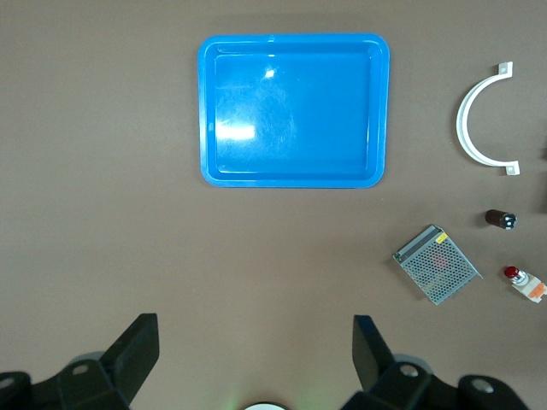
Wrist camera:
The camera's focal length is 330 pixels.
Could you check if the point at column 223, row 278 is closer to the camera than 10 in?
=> nope
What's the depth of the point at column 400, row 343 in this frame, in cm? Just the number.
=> 67.8
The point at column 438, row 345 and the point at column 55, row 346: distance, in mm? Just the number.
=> 810
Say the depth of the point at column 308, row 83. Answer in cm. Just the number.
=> 60.4
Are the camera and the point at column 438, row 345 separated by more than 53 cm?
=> yep
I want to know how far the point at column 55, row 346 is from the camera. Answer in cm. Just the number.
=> 71.0
